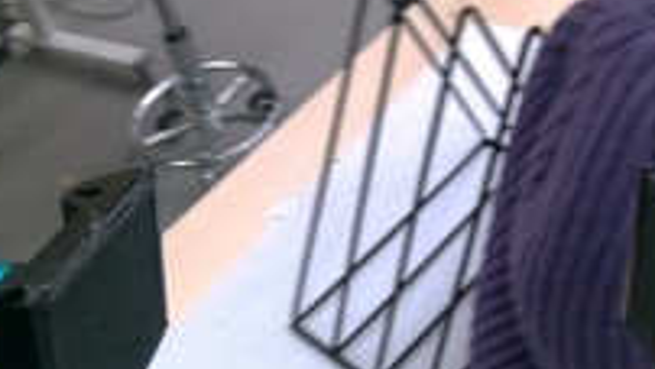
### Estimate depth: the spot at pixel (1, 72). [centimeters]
Around 194.5 cm.

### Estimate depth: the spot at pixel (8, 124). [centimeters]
Around 176.2 cm.

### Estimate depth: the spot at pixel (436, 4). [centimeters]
Around 66.3 cm.

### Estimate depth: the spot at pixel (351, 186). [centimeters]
Around 48.9 cm.

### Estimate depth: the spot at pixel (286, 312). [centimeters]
Around 42.0 cm.

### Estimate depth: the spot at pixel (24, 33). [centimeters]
Around 195.0 cm.

